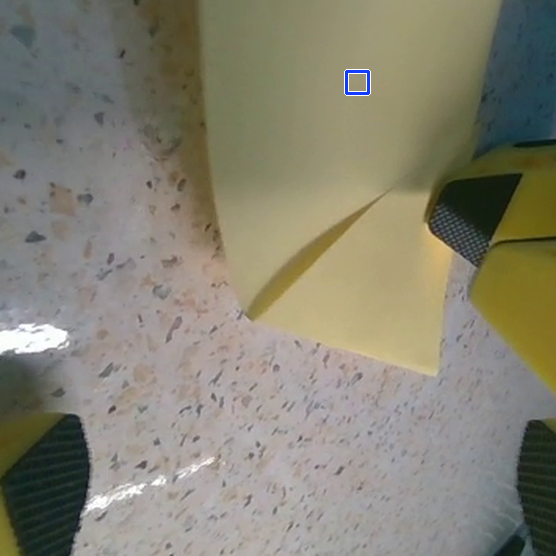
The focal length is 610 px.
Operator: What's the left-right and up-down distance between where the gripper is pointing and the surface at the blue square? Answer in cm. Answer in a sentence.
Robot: Go 1 centimetre to the right and 4 centimetres up.
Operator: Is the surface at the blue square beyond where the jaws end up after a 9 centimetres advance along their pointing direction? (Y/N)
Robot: N.
